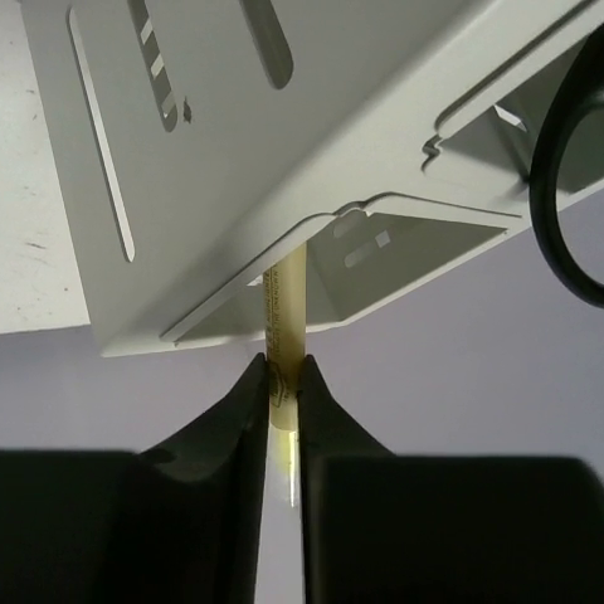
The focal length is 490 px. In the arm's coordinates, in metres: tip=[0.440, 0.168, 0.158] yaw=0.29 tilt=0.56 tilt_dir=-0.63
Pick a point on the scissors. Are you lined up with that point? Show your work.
Scissors: pixel (546, 200)
Where the gripper would land: (267, 315)
Gap right in the picture ≈ 0.064 m
Gap up in the picture ≈ 0.052 m
Picture right, in the arm's axes = (cos(yaw), sin(yaw)) = (cos(0.29), sin(0.29)) = (0.958, 0.286)
Picture up, in the arm's axes = (-sin(yaw), cos(yaw)) = (-0.286, 0.958)
Move = gap right · picture right + gap up · picture up = 0.064 · (0.958, 0.286) + 0.052 · (-0.286, 0.958) = (0.046, 0.068) m
Target = tip + move = (0.440, 0.168) + (0.046, 0.068) = (0.486, 0.236) m
Distance to move = √(0.046² + 0.068²) = 0.082 m
Lined up (within 0.02 m)? 0.082 ≥ 0.02, so no
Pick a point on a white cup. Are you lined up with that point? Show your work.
White cup: pixel (191, 152)
Where the gripper would land: (267, 315)
Gap right in the picture ≈ -0.003 m
Gap up in the picture ≈ 0.059 m
Picture right, in the arm's axes = (cos(yaw), sin(yaw)) = (cos(0.29), sin(0.29)) = (0.958, 0.286)
Picture up, in the arm's axes = (-sin(yaw), cos(yaw)) = (-0.286, 0.958)
Move = gap right · picture right + gap up · picture up = -0.003 · (0.958, 0.286) + 0.059 · (-0.286, 0.958) = (-0.020, 0.056) m
Target = tip + move = (0.440, 0.168) + (-0.020, 0.056) = (0.420, 0.224) m
Distance to move = √((-0.020)² + 0.056²) = 0.059 m
Lined up (within 0.02 m)? 0.059 ≥ 0.02, so no
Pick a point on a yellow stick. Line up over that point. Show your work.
Yellow stick: pixel (285, 315)
Where the gripper would land: (267, 315)
Gap right in the picture ≈ 0.004 m
Gap up in the picture ≈ 0.027 m
Picture right, in the arm's axes = (cos(yaw), sin(yaw)) = (cos(0.29), sin(0.29)) = (0.958, 0.286)
Picture up, in the arm's axes = (-sin(yaw), cos(yaw)) = (-0.286, 0.958)
Move = gap right · picture right + gap up · picture up = 0.004 · (0.958, 0.286) + 0.027 · (-0.286, 0.958) = (-0.004, 0.027) m
Target = tip + move = (0.440, 0.168) + (-0.004, 0.027) = (0.436, 0.195) m
Distance to move = √((-0.004)² + 0.027²) = 0.027 m
Lined up before the move (within 0.02 m)? 0.027 ≥ 0.02, so no
